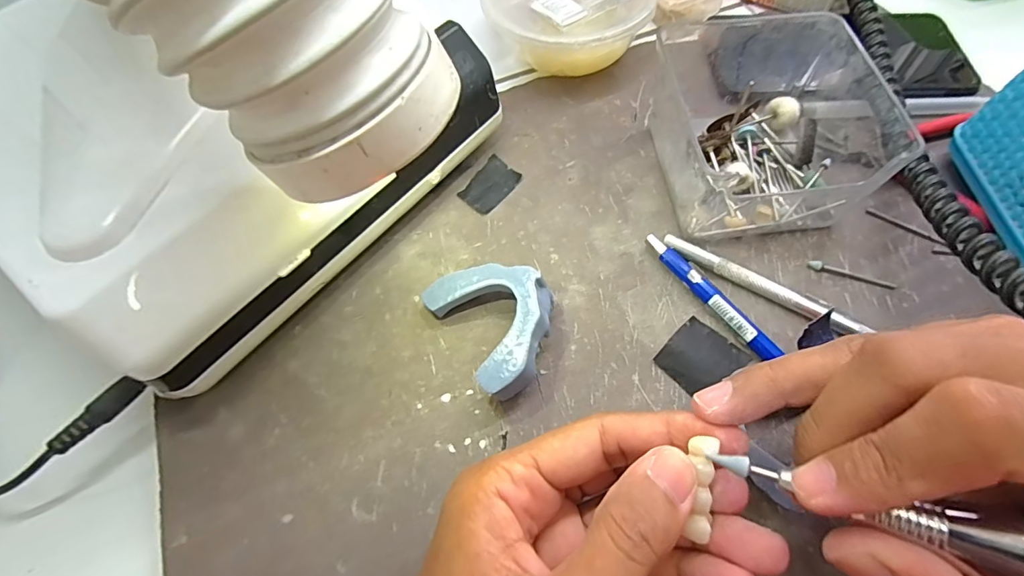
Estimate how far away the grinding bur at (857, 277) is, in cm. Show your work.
Endpoints: (806, 263), (897, 286)
Physical span ≈ 4.7 cm
Apparent span = √((897 − 806)² + (286 − 263)²) = 94 px
Focal length ≈ 480 px
Distance = focal length × physical span / apparent span = 480 × 4.7 / 94 = 24.0 cm
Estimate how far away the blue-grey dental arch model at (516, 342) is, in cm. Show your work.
Endpoints: (452, 272), (528, 385)
Physical span ≈ 6.1 cm
Apparent span = √((528 − 452)² + (385 − 272)²) = 136 px
Distance = focal length × physical span / apparent span = 480 × 6.1 / 136 = 21.5 cm
